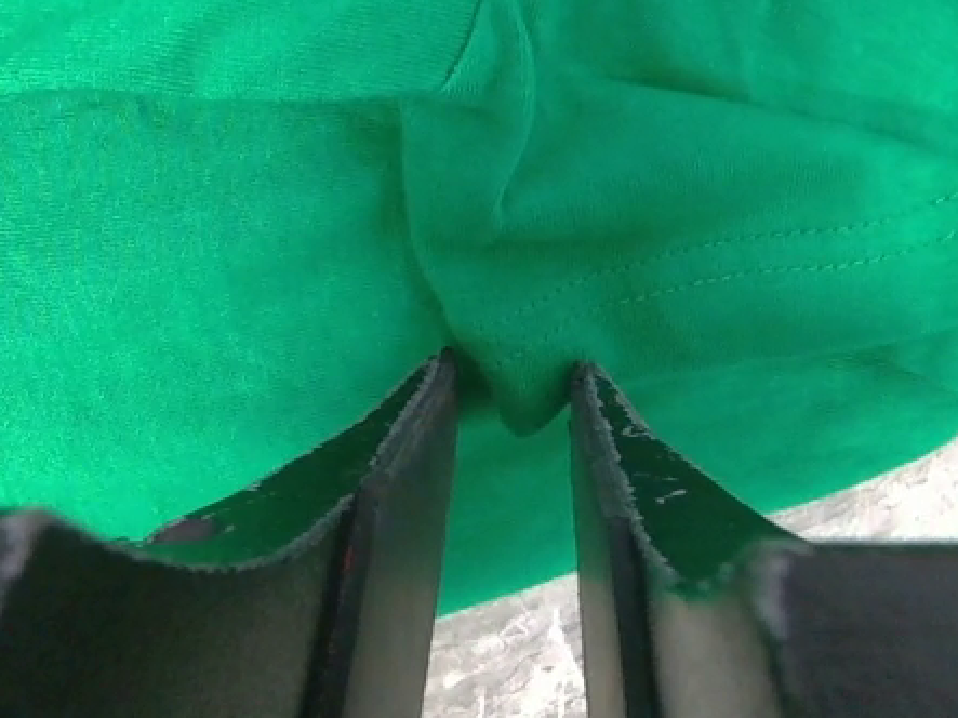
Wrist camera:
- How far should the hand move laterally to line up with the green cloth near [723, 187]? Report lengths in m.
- 0.036 m right
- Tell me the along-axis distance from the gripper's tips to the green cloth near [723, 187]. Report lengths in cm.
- about 2.3 cm
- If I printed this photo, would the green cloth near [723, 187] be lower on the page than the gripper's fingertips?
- no
